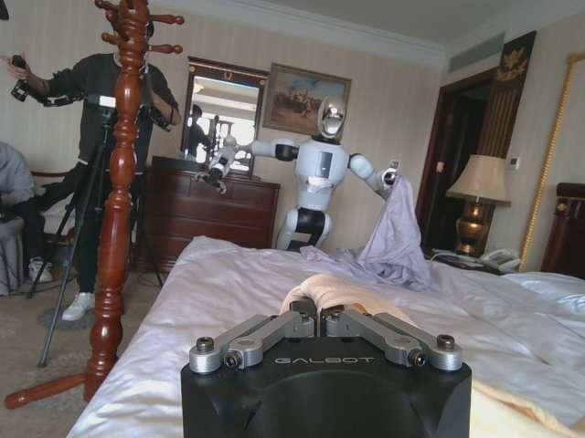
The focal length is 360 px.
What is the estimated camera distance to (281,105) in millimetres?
3513

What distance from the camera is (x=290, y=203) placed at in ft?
12.172

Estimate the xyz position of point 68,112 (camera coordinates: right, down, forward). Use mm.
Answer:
(-2047, -1012, 3234)

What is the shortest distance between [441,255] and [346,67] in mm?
2149

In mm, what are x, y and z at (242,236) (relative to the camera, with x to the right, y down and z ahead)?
(-460, 112, 3220)

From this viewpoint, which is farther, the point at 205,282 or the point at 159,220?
the point at 159,220

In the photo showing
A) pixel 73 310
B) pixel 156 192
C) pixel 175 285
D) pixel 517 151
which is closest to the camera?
pixel 175 285

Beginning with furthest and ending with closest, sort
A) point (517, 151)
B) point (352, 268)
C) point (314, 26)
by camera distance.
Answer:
1. point (314, 26)
2. point (517, 151)
3. point (352, 268)

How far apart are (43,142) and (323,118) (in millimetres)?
2775

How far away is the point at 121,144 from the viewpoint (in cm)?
117.3

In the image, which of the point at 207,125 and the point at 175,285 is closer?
the point at 175,285

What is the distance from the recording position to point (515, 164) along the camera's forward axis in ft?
8.509

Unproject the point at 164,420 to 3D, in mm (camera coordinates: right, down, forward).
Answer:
(-192, 290, 528)

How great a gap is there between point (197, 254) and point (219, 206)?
1739 mm

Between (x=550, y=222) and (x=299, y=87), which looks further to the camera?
(x=299, y=87)

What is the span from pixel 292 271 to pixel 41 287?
6.280ft

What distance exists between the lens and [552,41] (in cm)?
242.3

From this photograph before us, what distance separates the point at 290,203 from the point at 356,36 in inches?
69.61

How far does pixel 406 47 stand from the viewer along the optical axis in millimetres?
3631

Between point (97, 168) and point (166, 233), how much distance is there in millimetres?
1265

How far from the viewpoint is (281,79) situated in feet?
11.385

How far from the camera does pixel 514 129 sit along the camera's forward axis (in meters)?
2.660

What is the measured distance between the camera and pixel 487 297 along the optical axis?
133.0 centimetres
